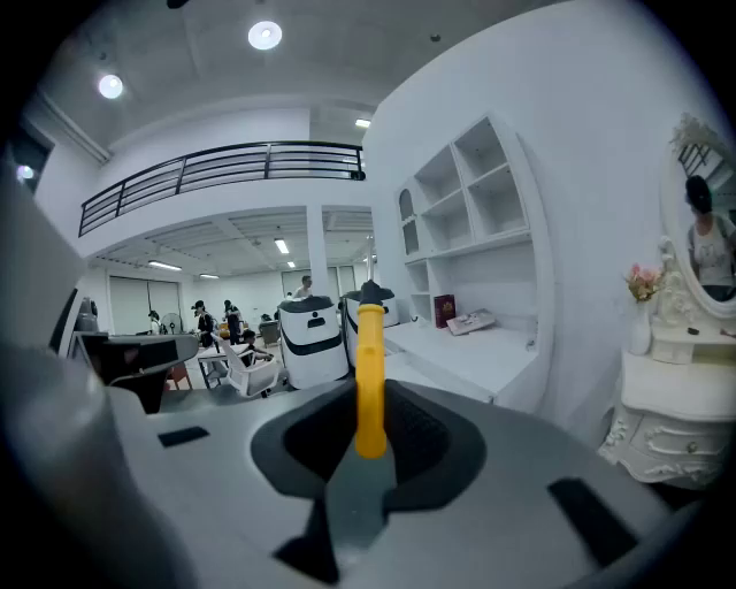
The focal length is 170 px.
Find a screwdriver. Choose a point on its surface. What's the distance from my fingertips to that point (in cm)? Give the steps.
Where the fingertips would meet: pixel (360, 375), depth ≈ 10.7 cm
Screwdriver: pixel (369, 357), depth ≈ 10.6 cm
Ahead = object depth − fingertip depth = 10.6 − 10.7 = -0.1 cm
Right of the fingertips ≈ 0.6 cm
Down from the fingertips ≈ -1.3 cm
Total distance = √(ahead² + right² + down²) = √((-0.1)² + 0.6² + (-1.3)²) = 1.4 cm
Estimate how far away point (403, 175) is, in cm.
164.8
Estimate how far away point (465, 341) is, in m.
0.847
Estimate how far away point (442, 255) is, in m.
1.112
